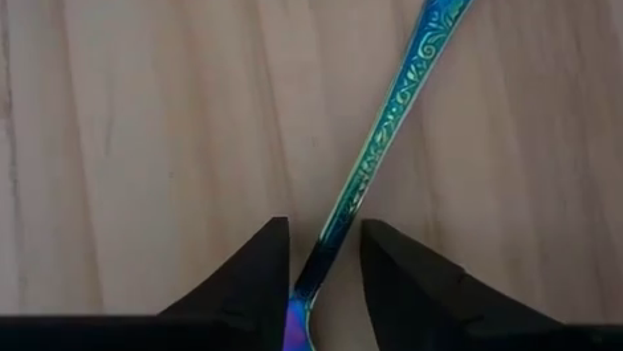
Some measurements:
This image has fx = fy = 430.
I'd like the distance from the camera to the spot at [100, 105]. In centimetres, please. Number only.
11.5
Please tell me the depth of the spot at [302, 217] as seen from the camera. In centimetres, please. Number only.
11.0
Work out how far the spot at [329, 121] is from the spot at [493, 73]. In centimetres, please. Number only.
4.2
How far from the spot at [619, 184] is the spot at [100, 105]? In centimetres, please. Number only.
13.4
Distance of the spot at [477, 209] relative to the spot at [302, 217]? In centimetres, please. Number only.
4.3
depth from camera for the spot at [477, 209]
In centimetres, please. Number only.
10.7
